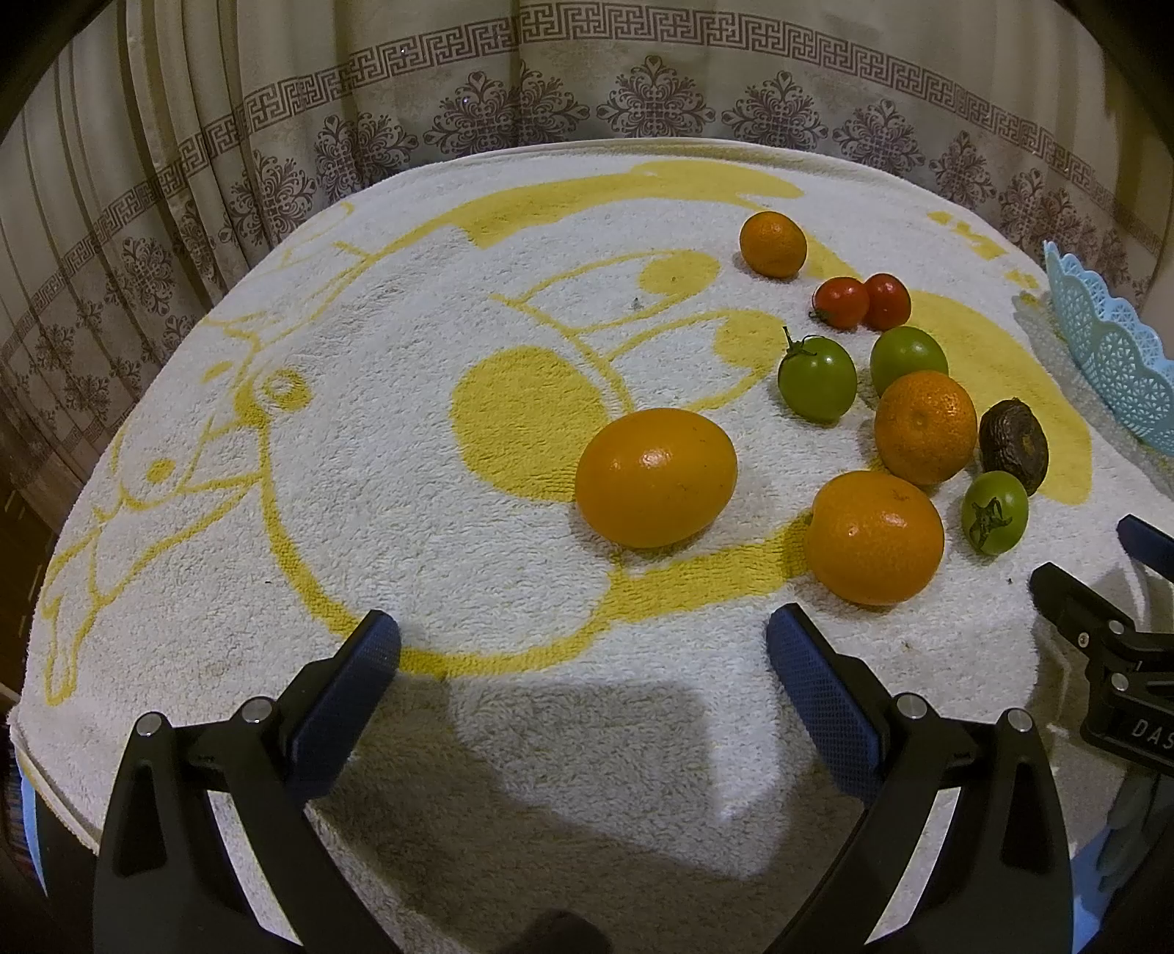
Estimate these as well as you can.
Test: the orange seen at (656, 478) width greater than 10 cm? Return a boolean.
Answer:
false
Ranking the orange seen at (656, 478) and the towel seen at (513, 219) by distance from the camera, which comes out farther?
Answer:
the towel
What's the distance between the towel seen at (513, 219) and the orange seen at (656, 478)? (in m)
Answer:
roughly 0.235 m
